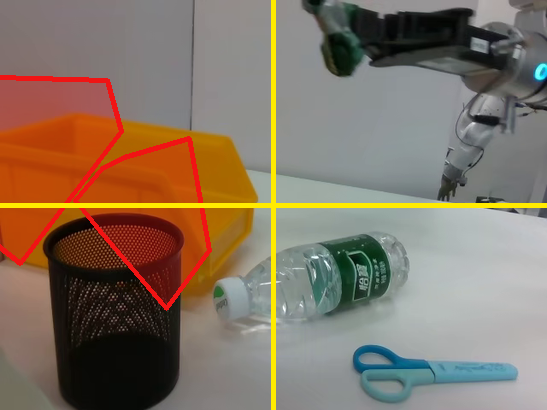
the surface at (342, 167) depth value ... 80 cm
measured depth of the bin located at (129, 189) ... 42 cm
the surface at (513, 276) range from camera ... 55 cm
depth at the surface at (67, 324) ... 30 cm
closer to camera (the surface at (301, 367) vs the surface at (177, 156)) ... the surface at (301, 367)
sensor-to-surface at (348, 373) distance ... 38 cm
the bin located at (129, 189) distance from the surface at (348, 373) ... 22 cm
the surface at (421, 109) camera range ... 75 cm
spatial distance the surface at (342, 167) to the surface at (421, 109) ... 14 cm
